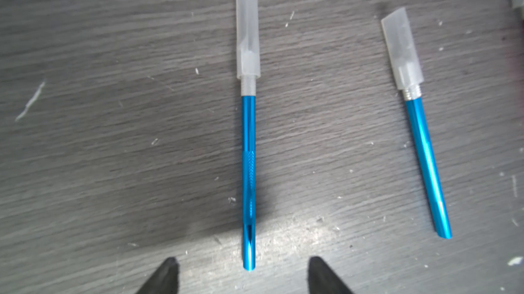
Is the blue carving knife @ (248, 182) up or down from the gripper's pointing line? Up.
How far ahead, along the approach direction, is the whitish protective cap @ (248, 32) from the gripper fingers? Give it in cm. 5.7 cm.
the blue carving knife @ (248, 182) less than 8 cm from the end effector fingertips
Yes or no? Yes
